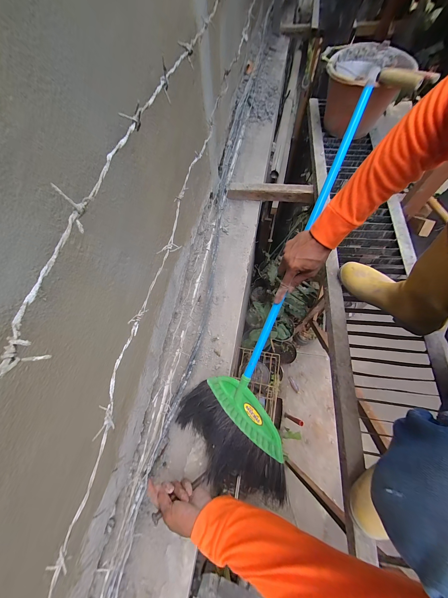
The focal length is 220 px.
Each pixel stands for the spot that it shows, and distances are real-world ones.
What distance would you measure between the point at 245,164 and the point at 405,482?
113.4 centimetres

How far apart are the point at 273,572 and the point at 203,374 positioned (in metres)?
0.396

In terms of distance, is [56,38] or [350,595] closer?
[56,38]

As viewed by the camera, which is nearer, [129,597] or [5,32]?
[5,32]

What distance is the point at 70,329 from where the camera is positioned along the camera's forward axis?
259mm

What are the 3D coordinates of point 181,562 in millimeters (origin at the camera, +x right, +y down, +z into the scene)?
(-93, 586, 484)

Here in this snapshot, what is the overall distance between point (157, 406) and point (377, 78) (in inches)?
47.14

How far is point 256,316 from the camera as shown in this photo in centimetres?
210.0

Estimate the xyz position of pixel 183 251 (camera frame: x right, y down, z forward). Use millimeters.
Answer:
(-117, -137, 626)

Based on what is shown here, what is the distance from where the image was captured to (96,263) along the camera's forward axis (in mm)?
283

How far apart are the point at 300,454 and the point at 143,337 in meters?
2.295

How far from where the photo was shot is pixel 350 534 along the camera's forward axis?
1.424 feet

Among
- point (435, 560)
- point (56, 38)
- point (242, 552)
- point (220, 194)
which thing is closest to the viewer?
point (435, 560)

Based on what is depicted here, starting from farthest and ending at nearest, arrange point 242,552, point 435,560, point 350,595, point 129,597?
point 129,597 → point 242,552 → point 350,595 → point 435,560

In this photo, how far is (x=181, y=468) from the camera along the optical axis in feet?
1.814

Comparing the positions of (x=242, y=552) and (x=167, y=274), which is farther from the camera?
(x=167, y=274)

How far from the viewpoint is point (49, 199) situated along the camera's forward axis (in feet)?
0.688

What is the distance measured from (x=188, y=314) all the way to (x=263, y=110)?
1.187 metres

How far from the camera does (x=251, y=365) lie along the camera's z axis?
0.525 m

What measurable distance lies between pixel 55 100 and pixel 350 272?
0.655m

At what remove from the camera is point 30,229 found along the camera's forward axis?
19.6 cm

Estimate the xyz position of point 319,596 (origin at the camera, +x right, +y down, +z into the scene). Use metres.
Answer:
(0.111, 0.344, 0.252)

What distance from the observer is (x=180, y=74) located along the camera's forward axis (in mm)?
412
